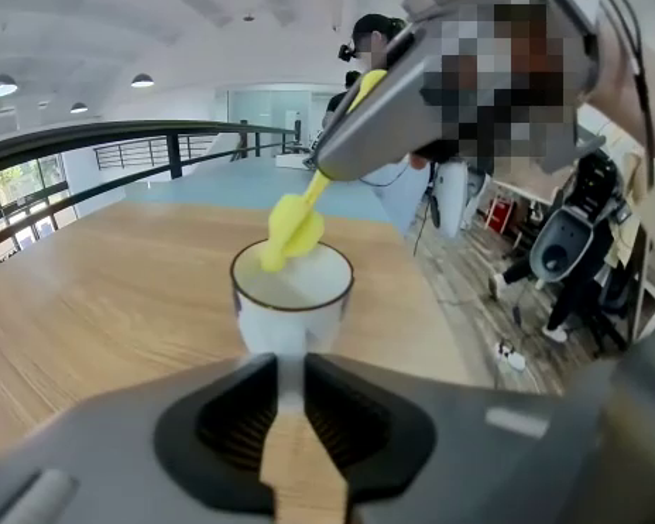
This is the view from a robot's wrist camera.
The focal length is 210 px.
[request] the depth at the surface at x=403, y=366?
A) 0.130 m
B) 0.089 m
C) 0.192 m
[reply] C) 0.192 m
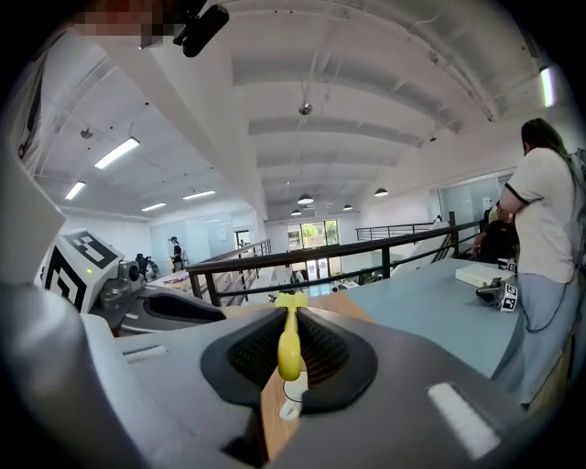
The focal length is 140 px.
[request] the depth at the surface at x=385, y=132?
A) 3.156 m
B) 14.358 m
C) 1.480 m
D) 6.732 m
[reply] A) 3.156 m
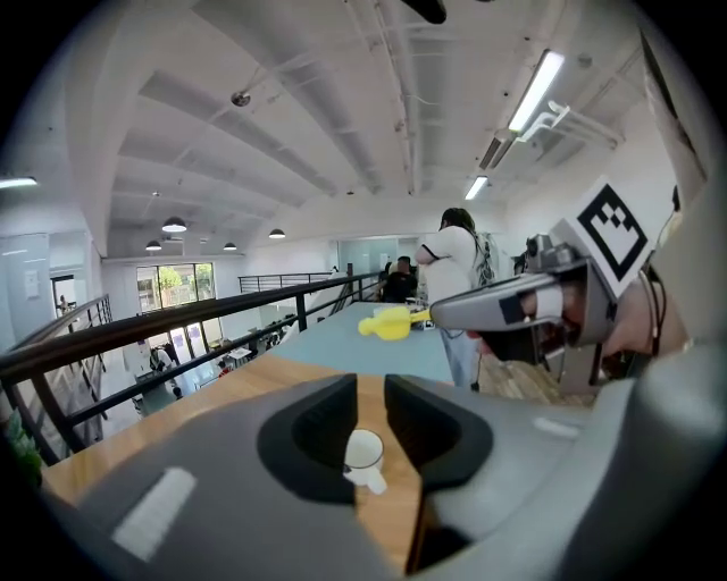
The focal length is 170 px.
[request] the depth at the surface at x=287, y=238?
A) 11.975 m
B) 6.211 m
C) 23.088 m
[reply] B) 6.211 m
